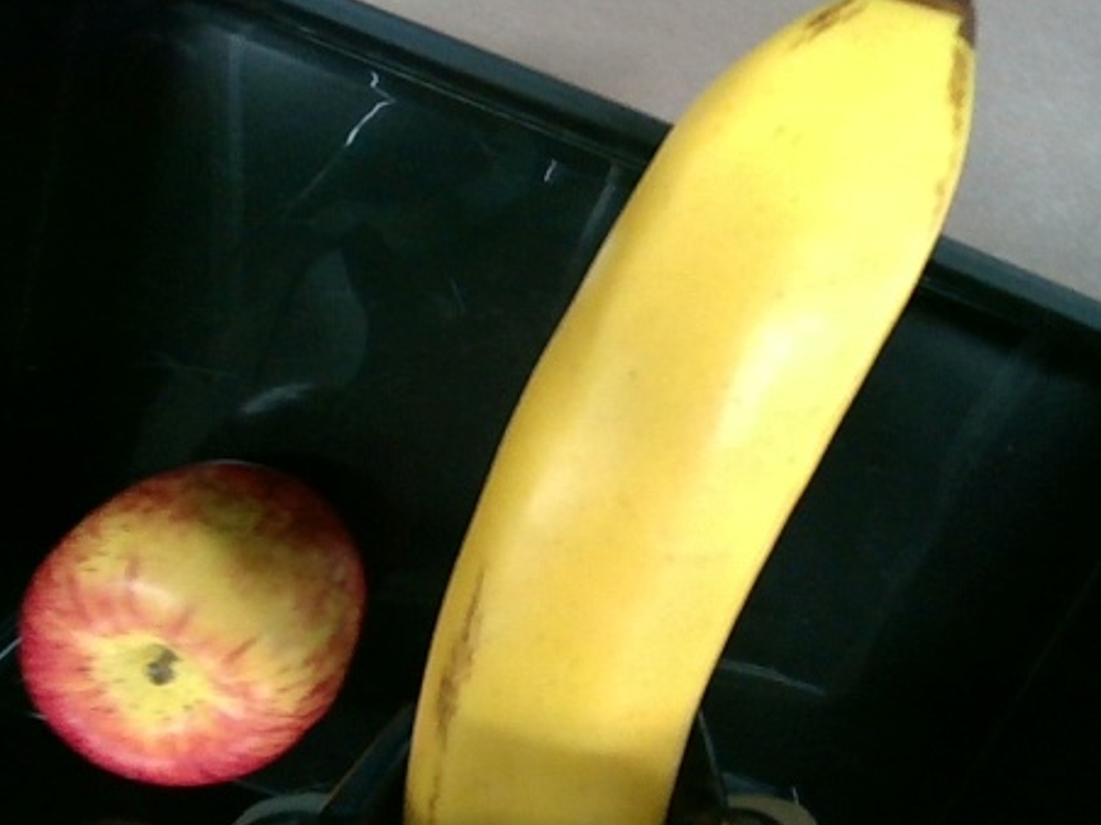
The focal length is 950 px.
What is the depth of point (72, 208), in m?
0.240
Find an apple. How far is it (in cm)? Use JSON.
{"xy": [189, 626], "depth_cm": 20.1}
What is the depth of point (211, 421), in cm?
25.8
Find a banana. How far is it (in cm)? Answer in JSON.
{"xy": [748, 289], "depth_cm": 10.4}
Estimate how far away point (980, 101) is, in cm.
22.8
